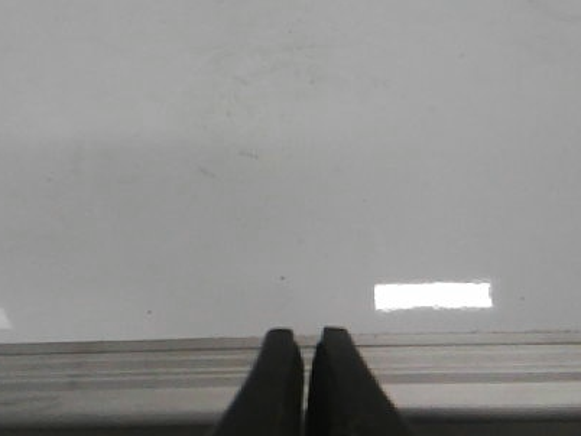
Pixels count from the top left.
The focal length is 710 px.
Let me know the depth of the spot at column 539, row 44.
It's roughly 18.2 centimetres from the lens.
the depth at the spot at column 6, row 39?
19.1 centimetres, roughly.
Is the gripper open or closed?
The gripper looks almost fully closed, with only a narrow gap between its fingers.
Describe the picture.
A pale, lightly marked flat surface with a bright white patch sits above a horizontal ledge or rail, with dark gripper fingers at the bottom.
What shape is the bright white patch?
It is a rectangle.
